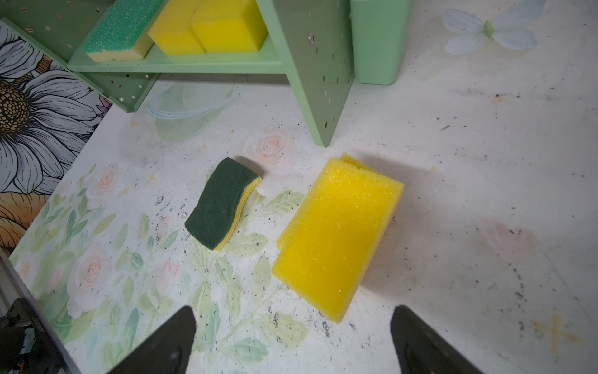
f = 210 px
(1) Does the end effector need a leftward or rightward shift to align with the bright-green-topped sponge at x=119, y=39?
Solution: left
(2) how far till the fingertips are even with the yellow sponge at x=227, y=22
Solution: 6.4 inches
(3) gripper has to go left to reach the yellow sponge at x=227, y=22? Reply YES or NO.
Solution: YES
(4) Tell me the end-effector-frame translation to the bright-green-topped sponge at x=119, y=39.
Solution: 8.9 inches left, 5.4 inches up, 10.9 inches forward
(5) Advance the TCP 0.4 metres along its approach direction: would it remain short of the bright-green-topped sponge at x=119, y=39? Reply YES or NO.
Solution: NO
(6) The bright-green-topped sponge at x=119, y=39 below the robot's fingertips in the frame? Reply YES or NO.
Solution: NO
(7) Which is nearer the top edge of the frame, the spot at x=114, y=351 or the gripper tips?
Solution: the gripper tips
